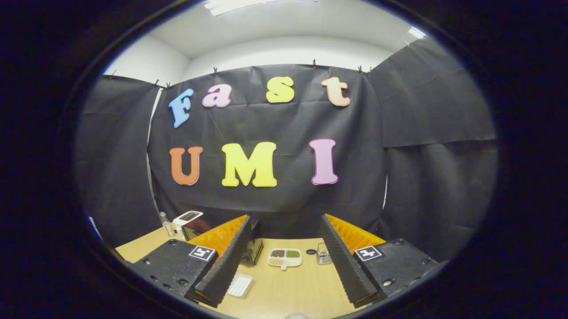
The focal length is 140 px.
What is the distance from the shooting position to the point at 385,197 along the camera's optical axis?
0.74 metres

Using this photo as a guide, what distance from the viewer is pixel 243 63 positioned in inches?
33.63

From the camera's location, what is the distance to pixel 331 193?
2.676 feet

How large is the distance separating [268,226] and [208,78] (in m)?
1.41

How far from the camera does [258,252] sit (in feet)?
1.80

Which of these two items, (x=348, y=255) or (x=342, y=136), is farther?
(x=342, y=136)

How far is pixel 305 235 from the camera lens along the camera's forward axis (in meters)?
0.81

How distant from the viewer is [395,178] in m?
0.66

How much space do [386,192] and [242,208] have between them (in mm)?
934

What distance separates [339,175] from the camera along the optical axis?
80.9 cm

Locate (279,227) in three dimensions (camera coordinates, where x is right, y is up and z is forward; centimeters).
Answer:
(-5.5, -47.4, 81.1)

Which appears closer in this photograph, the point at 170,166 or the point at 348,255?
the point at 348,255

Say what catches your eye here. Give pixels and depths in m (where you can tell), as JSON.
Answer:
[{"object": "table", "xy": [288, 292]}, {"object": "divided dish", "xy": [285, 258], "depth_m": 0.542}, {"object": "small white tray", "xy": [240, 285]}, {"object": "toaster oven", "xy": [250, 246]}]

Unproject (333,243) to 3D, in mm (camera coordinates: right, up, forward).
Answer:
(38, -77, 96)

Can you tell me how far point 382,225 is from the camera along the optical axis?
0.69 m

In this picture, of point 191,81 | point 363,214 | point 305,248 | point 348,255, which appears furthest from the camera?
point 191,81

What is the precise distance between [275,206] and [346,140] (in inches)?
24.73

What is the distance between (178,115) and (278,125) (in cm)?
87.1
